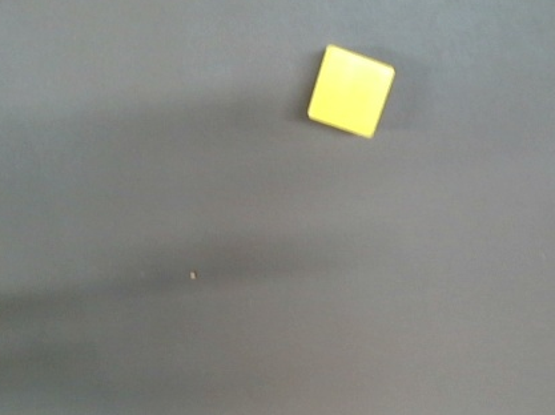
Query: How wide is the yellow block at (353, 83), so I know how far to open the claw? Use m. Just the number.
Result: 0.050
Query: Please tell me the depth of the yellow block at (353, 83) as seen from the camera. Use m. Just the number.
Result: 0.355
